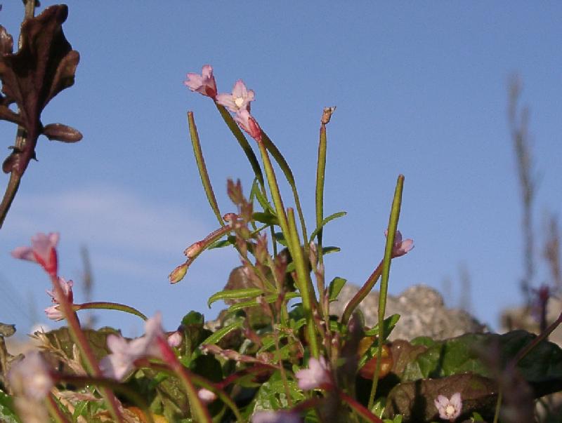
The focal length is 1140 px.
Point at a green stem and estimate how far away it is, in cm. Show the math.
Position in the image: (385, 278)
Endpoints: (370, 408), (400, 175)
Span in pixels = √((400 - 370)² + (408 - 175)²) = 235 px
Physical span ≈ 7.6 cm
Distance = focal length · physical span / span in pixels = 1140 · 7.6 / 235 = 36.9 cm
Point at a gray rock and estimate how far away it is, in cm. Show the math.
Position in the image: (413, 313)
Endpoints: (333, 302), (485, 326)
Span in pixels = √((485 - 333)² + (326 - 302)²) = 154 px
Physical span ≈ 9.5 cm
Distance = focal length · physical span / span in pixels = 1140 · 9.5 / 154 = 70.3 cm
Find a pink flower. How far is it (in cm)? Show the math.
Position in the image: (132, 349)
Endpoints: (102, 372), (161, 327)
Span in pixels = √((161 - 102)² + (372 - 327)²) = 74 px
Physical span ≈ 1.9 cm
Distance = focal length · physical span / span in pixels = 1140 · 1.9 / 74 = 29.3 cm
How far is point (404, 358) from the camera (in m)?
0.472
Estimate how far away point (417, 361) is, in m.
0.466
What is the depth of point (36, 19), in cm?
44.5
